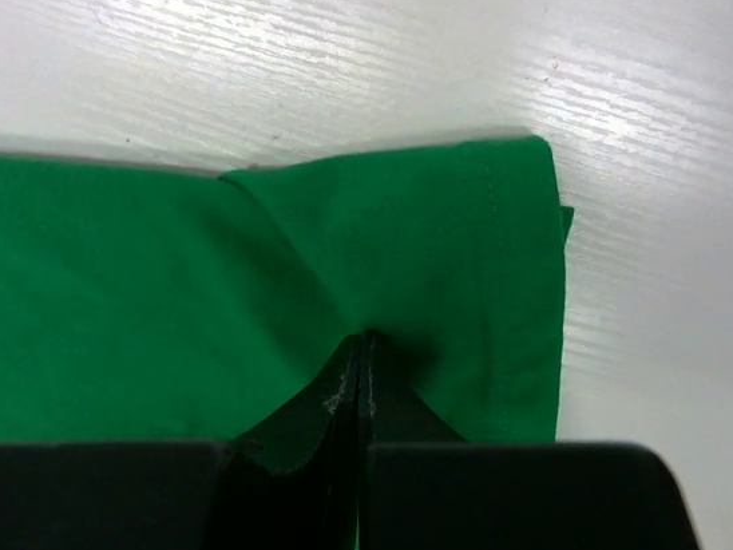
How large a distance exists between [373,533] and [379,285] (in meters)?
0.118

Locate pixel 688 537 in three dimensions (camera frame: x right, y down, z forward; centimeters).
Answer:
(1.9, 1.6, 3.0)

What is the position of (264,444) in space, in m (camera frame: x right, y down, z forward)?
(-0.014, 0.024, 0.074)

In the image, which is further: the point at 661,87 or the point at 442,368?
the point at 442,368

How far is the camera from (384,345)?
14.0 centimetres

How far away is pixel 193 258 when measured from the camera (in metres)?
0.158

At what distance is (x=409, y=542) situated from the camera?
30mm

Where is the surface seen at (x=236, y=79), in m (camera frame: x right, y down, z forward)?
(-0.035, -0.053, 0.143)

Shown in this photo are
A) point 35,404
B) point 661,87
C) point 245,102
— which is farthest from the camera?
point 35,404

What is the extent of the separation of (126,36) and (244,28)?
0.034 m

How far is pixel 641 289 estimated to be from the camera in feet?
0.472

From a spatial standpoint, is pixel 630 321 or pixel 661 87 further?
pixel 630 321

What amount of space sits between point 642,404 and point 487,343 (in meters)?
0.054

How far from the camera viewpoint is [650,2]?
118 mm

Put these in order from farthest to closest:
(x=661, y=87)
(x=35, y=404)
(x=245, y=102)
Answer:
(x=35, y=404) → (x=245, y=102) → (x=661, y=87)

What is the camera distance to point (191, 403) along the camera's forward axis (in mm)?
179

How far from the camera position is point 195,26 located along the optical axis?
140 mm

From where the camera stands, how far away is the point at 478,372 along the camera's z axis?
153 mm

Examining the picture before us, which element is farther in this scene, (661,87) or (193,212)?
(193,212)

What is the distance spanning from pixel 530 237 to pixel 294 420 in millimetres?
83

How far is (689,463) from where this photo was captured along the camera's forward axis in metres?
0.162

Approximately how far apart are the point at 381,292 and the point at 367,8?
0.240 ft

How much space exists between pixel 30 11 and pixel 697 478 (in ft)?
0.791
